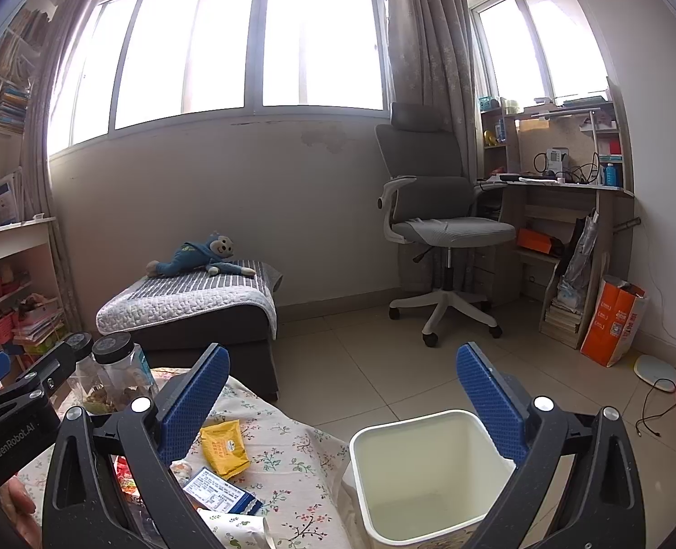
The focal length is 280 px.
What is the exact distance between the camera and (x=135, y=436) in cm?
5.0

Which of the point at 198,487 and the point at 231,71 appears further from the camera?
the point at 231,71

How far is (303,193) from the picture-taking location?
130.6cm

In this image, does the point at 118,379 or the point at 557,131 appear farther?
the point at 557,131

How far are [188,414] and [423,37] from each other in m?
1.81

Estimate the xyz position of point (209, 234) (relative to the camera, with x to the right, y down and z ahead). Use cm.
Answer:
(-60.5, -18.7, 120.8)

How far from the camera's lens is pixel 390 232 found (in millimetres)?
1293

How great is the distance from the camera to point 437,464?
1.403 ft

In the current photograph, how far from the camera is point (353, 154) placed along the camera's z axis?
133.1cm

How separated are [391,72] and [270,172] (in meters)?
0.87

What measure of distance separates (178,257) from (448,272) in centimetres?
115.9

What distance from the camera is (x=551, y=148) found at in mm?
1122

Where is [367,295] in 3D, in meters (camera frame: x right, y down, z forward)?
(0.160, 0.118, 1.533)

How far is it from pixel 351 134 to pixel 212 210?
0.78 m

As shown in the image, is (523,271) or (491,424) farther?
(523,271)

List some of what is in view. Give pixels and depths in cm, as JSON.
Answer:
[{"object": "bin", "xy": [417, 470], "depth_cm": 43.1}]

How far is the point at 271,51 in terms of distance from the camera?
3.531ft

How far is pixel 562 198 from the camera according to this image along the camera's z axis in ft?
3.50
